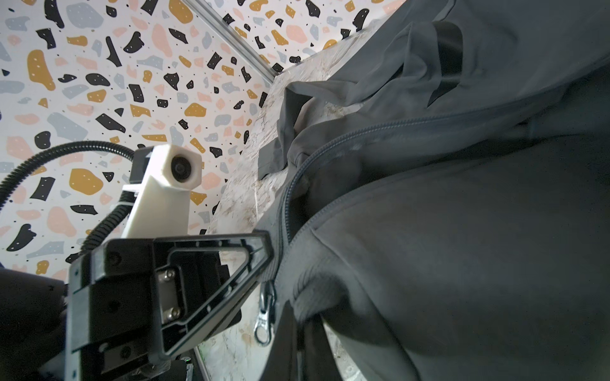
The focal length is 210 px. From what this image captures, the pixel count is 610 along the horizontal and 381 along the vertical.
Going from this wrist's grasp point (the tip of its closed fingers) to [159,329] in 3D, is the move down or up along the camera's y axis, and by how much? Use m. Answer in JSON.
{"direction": "down", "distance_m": 0.024}

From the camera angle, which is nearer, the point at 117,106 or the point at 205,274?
the point at 205,274

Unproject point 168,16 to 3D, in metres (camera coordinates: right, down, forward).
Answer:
(-0.364, -0.444, 0.588)

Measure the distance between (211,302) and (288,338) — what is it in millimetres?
74

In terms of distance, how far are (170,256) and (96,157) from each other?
23.77 inches

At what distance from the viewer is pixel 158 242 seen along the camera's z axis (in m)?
0.136

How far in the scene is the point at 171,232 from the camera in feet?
0.561

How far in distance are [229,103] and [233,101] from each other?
0.012m

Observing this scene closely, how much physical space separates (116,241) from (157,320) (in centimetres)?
4.8

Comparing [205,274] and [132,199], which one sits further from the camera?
[132,199]

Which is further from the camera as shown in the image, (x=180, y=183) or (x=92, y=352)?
(x=180, y=183)

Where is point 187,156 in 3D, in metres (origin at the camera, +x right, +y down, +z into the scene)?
(-0.092, -0.024, 0.175)

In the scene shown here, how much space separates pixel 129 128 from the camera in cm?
57.1

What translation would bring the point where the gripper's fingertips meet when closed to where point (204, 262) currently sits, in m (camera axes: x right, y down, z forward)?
(-0.066, -0.002, 0.055)

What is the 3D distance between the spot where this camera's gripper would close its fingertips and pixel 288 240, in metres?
0.031

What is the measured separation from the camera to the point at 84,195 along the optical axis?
0.530 meters

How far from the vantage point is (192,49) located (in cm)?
63.2

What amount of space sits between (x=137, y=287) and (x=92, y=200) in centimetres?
59.9

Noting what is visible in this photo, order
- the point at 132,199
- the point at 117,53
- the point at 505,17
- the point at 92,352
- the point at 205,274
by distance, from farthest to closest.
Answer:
the point at 117,53 > the point at 505,17 > the point at 132,199 > the point at 205,274 > the point at 92,352

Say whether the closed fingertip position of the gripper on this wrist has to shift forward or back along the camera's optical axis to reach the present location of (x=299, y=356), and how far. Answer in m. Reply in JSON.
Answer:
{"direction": "back", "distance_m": 0.025}

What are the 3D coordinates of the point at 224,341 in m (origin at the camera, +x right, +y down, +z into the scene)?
(-0.139, 0.259, 0.387)

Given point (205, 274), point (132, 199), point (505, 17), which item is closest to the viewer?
point (205, 274)

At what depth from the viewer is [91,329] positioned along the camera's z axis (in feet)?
0.345

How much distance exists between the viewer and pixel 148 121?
0.592 m

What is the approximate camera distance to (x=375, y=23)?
45.3 cm

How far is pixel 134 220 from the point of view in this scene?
151 mm

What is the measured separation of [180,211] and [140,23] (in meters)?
0.650
